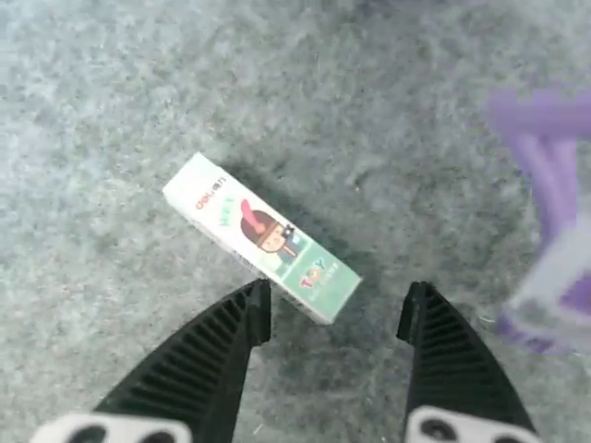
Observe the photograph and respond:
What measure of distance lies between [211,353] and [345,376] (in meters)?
0.050

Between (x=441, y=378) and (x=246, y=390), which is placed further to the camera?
(x=246, y=390)

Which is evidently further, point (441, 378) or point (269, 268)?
point (269, 268)

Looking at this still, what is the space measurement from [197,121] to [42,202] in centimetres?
5.5

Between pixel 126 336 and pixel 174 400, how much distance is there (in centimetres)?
5.7

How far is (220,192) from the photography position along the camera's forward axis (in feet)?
0.385

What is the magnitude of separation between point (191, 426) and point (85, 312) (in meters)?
0.072

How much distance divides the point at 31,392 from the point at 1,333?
0.021 m

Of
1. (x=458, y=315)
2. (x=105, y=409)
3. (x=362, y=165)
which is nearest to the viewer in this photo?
(x=105, y=409)

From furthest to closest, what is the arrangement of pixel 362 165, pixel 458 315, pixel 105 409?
pixel 362 165, pixel 458 315, pixel 105 409

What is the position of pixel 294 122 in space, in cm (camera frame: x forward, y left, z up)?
(13.1, 0.3, 3.1)

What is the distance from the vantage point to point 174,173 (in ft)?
0.429

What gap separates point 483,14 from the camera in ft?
0.433

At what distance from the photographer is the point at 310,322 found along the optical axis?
0.129 metres

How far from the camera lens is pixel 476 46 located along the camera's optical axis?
132 millimetres

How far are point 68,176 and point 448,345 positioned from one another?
0.121m

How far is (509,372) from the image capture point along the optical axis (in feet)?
0.421

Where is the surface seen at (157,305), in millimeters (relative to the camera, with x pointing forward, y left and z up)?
(129, 46, -26)

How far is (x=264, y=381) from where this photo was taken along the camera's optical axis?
129 millimetres

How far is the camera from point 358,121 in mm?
131

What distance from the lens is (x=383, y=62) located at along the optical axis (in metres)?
0.132

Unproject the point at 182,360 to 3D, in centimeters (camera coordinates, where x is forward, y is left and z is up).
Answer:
(9.2, 2.7, -3.0)
